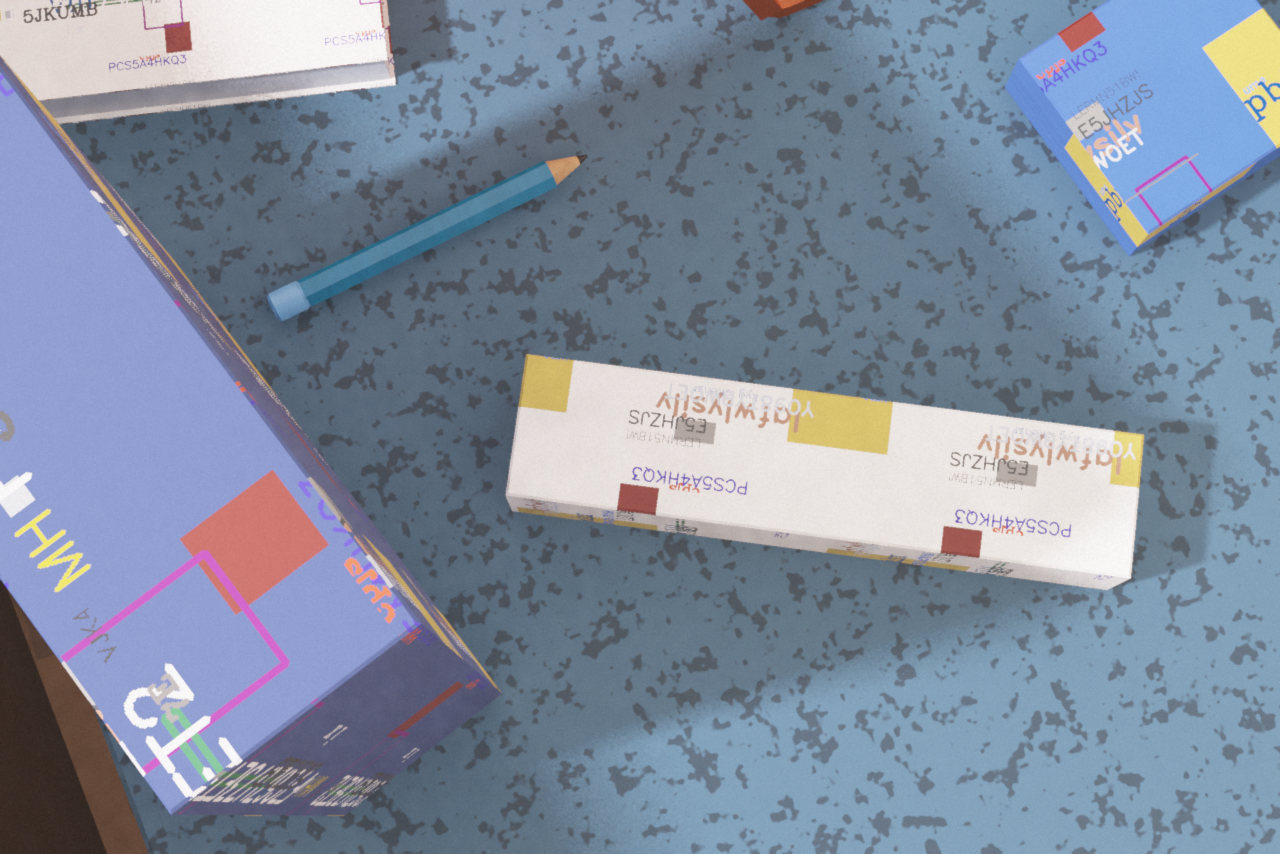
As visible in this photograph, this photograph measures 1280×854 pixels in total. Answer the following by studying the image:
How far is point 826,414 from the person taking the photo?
26.24 inches

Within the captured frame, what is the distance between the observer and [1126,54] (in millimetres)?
694

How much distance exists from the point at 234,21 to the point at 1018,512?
0.30m

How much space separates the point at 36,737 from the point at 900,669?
0.85m

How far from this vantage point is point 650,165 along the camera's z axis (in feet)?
2.36

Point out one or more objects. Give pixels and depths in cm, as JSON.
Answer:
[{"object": "box", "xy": [825, 472], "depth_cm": 66.3}]

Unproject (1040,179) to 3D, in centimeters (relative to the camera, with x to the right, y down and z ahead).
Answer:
(13.3, -8.2, 71.7)

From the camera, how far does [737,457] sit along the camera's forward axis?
0.66m

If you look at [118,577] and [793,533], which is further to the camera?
[793,533]

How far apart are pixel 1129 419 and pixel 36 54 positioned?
37.4 cm

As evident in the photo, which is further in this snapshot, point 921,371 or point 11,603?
point 11,603

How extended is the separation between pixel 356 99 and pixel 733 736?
245 mm

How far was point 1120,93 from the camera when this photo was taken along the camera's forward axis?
692 mm

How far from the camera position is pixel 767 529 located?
2.168ft

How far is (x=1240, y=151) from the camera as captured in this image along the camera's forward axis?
2.259 feet

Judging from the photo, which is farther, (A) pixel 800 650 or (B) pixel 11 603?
(B) pixel 11 603

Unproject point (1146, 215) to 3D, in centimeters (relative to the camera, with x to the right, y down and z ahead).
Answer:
(16.1, -6.7, 68.5)

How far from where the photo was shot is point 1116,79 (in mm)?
693
